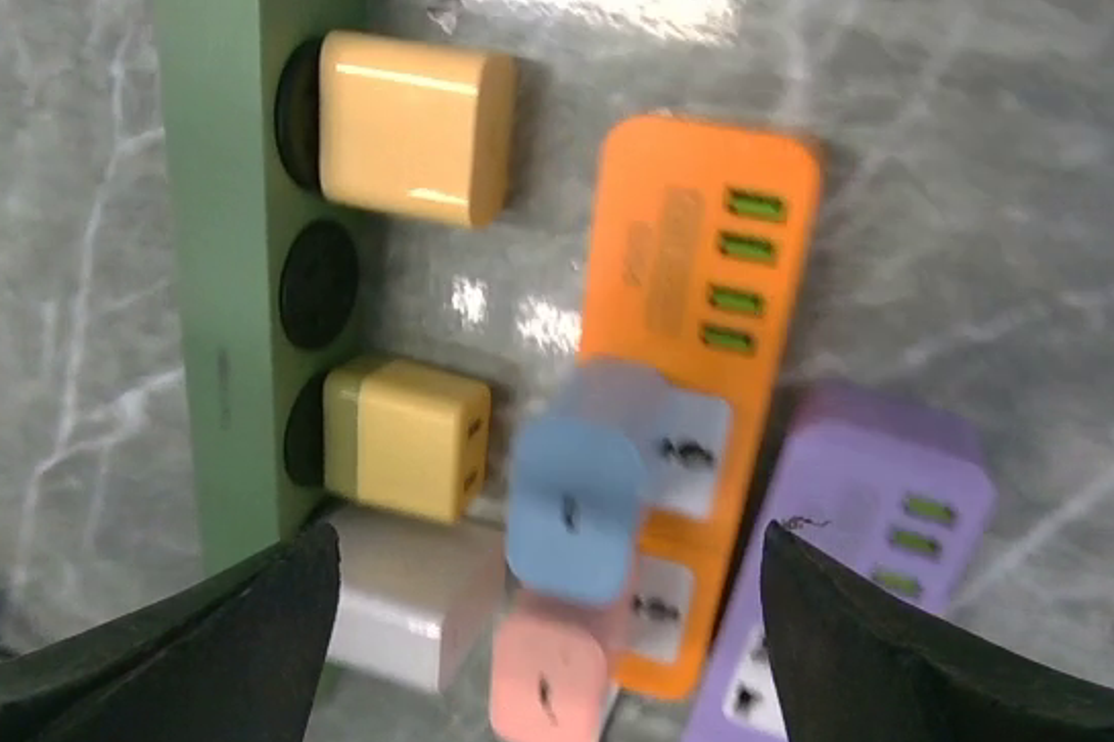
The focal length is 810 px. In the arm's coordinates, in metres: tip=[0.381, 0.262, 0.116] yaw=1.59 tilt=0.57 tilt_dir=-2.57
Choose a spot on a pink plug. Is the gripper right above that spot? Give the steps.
Pink plug: at (554, 648)
Going straight down, the gripper lands at: (583, 494)
Error right in the image: about -0.008 m
Error up in the image: about -0.041 m
Image right, in the arm's axes = (cos(yaw), sin(yaw)) = (cos(1.59), sin(1.59)) = (-0.019, 1.000)
Image up, in the arm's axes = (-sin(yaw), cos(yaw)) = (-1.000, -0.019)
Move = error right * image right + error up * image up = -0.008 * (-0.019, 1.000) + (-0.041) * (-1.000, -0.019) = (0.041, -0.007) m
Target = tip + move = (0.381, 0.262) + (0.041, -0.007) = (0.422, 0.255) m
Length of the move = sqrt(0.041^2 + (-0.007)^2) = 0.042 m
Lined up (within 0.02 m)? 0.042 >= 0.02, so no
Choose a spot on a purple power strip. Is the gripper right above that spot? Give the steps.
Purple power strip: at (882, 485)
Going straight down, the gripper lands at: (583, 494)
Error right in the image: about 0.060 m
Error up in the image: about -0.009 m
Image right, in the arm's axes = (cos(yaw), sin(yaw)) = (cos(1.59), sin(1.59)) = (-0.019, 1.000)
Image up, in the arm's axes = (-sin(yaw), cos(yaw)) = (-1.000, -0.019)
Move = error right * image right + error up * image up = 0.060 * (-0.019, 1.000) + (-0.009) * (-1.000, -0.019) = (0.008, 0.060) m
Target = tip + move = (0.381, 0.262) + (0.008, 0.060) = (0.389, 0.322) m
Length of the move = sqrt(0.008^2 + 0.060^2) = 0.061 m
Lined up (within 0.02 m)? 0.061 >= 0.02, so no
